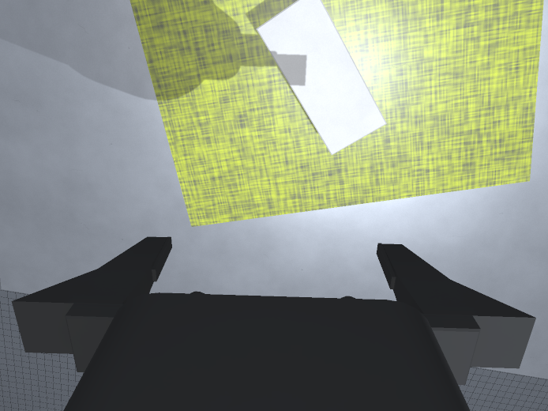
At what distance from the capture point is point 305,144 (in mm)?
391

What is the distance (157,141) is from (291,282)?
193 millimetres

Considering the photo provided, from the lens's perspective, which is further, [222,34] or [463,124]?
[463,124]

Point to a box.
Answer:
(321, 73)

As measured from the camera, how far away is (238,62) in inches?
14.32

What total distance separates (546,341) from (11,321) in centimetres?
137.2

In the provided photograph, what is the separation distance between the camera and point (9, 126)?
394mm

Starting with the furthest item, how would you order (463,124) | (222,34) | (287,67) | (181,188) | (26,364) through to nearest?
(26,364) > (181,188) > (463,124) > (222,34) > (287,67)

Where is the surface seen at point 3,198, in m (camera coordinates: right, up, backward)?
(-0.262, 0.006, -0.424)

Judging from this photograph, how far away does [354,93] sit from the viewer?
1.051 ft

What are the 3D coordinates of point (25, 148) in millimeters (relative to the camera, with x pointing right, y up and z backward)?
(-228, 52, -402)

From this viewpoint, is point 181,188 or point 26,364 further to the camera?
point 26,364

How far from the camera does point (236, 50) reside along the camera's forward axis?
360 millimetres

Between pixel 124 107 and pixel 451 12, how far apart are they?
27.9 cm

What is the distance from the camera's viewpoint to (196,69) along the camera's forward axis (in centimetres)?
36.7

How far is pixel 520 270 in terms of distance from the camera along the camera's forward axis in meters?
0.437

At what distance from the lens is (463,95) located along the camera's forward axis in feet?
1.211

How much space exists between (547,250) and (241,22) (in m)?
0.356
